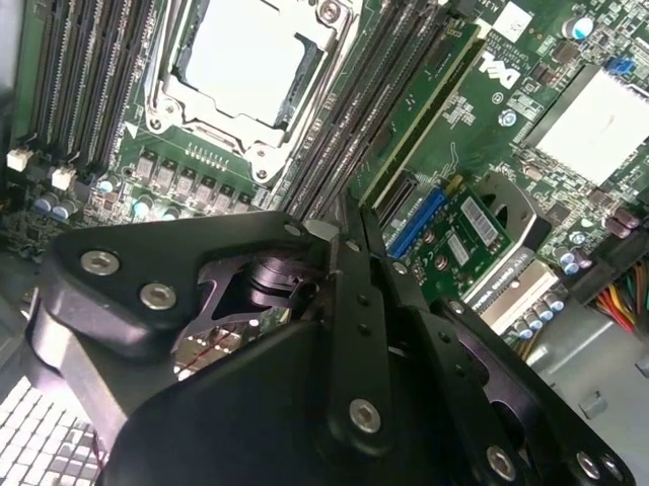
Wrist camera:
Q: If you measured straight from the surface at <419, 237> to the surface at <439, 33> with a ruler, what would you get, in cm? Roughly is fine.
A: ~10 cm
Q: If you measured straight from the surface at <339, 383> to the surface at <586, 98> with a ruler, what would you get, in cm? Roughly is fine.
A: ~18 cm
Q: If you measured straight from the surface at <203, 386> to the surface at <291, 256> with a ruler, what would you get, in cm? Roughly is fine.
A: ~6 cm
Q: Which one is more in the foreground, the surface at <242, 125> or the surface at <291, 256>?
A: the surface at <291, 256>
